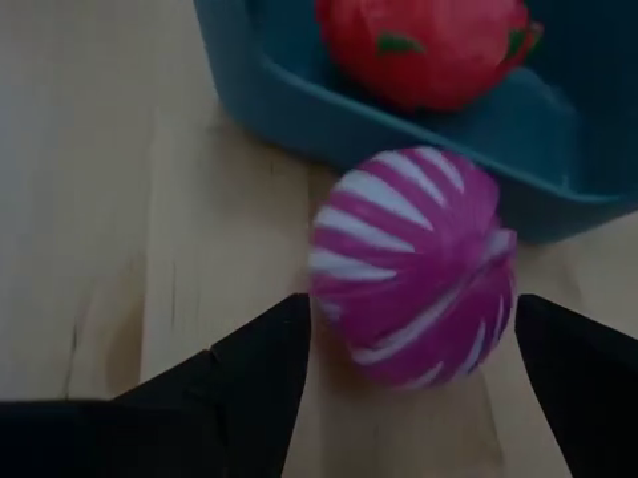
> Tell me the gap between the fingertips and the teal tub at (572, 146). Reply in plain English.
Roughly 114 mm.
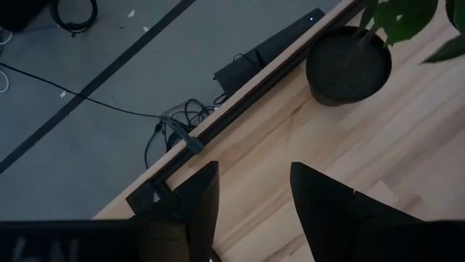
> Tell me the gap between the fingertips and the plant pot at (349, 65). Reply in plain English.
Roughly 332 mm.
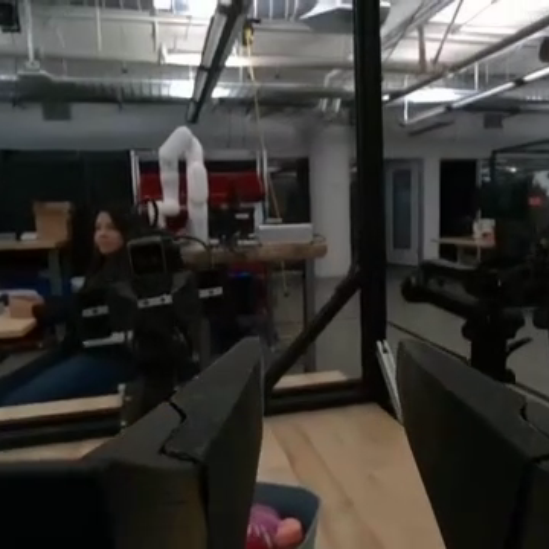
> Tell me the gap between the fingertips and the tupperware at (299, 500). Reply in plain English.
Roughly 418 mm.
